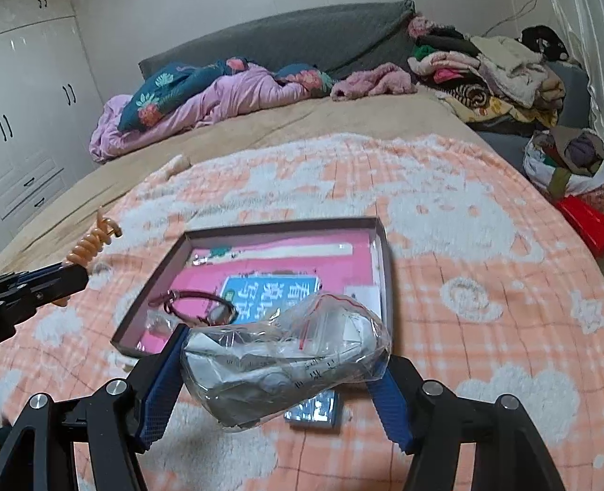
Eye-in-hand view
Calculate the distance from the spot at (252,175) to the spot at (270,96). Give it in metres. Number only.
0.92

0.7 m — is the spot at (270,96) closer than that to the camera? Yes or no?
no

Tell me the distance from the viewpoint to the spot at (348,80). Give it in metres. Number only.
1.32

Does the spot at (252,175) lie farther from the camera than the spot at (499,111)? Yes or no?
no

Between the spot at (391,94) and the spot at (30,194), which is at greater depth?
spot at (30,194)

Guess how far the spot at (41,133) is from the lens. Give it in metres. Number only.
1.55

